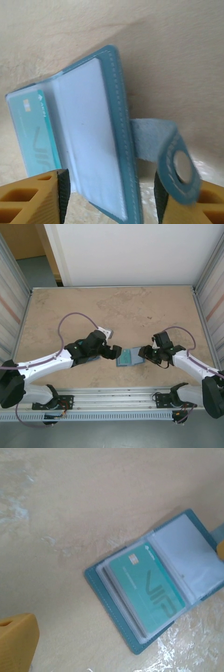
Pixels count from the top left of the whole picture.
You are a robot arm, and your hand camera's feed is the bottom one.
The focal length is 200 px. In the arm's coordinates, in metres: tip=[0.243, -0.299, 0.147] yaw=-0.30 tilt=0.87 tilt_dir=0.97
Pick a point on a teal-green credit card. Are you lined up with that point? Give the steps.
Teal-green credit card: at (147, 584)
Going straight down, the gripper lands at: (88, 620)
Error right in the picture ≈ 0.059 m
Error up in the picture ≈ 0.038 m
Picture right, in the arm's axes = (cos(yaw), sin(yaw)) = (cos(-0.30), sin(-0.30)) = (0.955, -0.296)
Picture up, in the arm's axes = (-sin(yaw), cos(yaw)) = (0.296, 0.955)
Move = error right * picture right + error up * picture up = 0.059 * (0.955, -0.296) + 0.038 * (0.296, 0.955) = (0.068, 0.019) m
Target = tip + move = (0.243, -0.299) + (0.068, 0.019) = (0.311, -0.280) m
Length of the move = sqrt(0.068^2 + 0.019^2) = 0.071 m
Lined up (within 0.02 m)? 0.071 >= 0.02, so no
